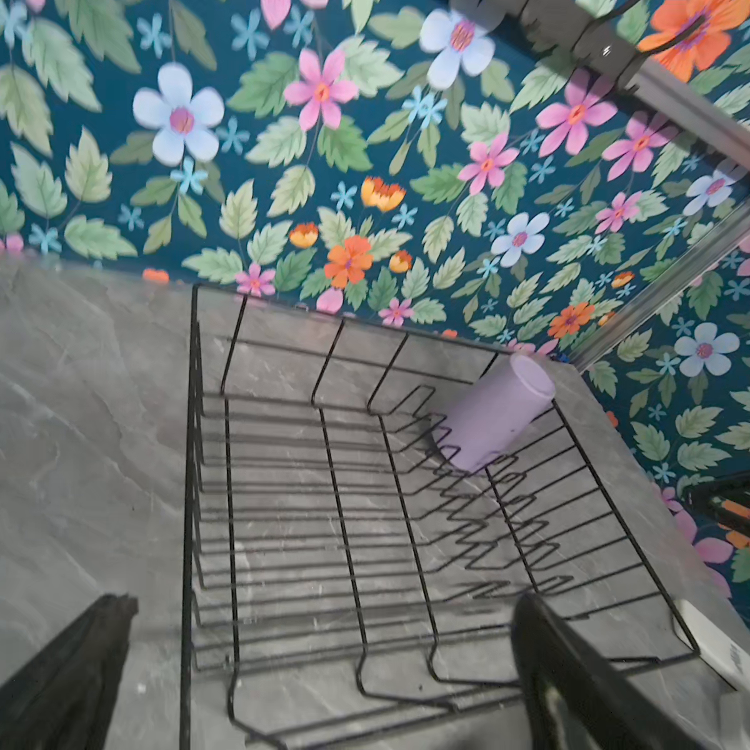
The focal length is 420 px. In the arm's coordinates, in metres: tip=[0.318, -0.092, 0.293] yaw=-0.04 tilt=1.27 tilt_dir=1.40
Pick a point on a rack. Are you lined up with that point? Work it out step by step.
Rack: pixel (365, 558)
Spot straight below the gripper: (188, 729)
Gap right in the image ~ 0.164 m
Gap up in the image ~ 0.146 m
Image right, in the arm's axes = (cos(yaw), sin(yaw)) = (cos(-0.04), sin(-0.04)) = (0.999, -0.040)
Image up, in the arm's axes = (-sin(yaw), cos(yaw)) = (0.040, 0.999)
Move = gap right * image right + gap up * image up = 0.164 * (0.999, -0.040) + 0.146 * (0.040, 0.999) = (0.170, 0.139) m
Target = tip + move = (0.318, -0.092) + (0.170, 0.139) = (0.488, 0.047) m
Length of the move = sqrt(0.170**2 + 0.139**2) = 0.220 m
Lined up (within 0.02 m)? 0.220 >= 0.02, so no
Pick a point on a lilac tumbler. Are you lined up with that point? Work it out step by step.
Lilac tumbler: pixel (510, 394)
Spot straight below the gripper: (188, 729)
Gap right in the image ~ 0.276 m
Gap up in the image ~ 0.271 m
Image right, in the arm's axes = (cos(yaw), sin(yaw)) = (cos(-0.04), sin(-0.04)) = (0.999, -0.040)
Image up, in the arm's axes = (-sin(yaw), cos(yaw)) = (0.040, 0.999)
Move = gap right * image right + gap up * image up = 0.276 * (0.999, -0.040) + 0.271 * (0.040, 0.999) = (0.287, 0.260) m
Target = tip + move = (0.318, -0.092) + (0.287, 0.260) = (0.605, 0.168) m
Length of the move = sqrt(0.287**2 + 0.260**2) = 0.387 m
Lined up (within 0.02 m)? 0.387 >= 0.02, so no
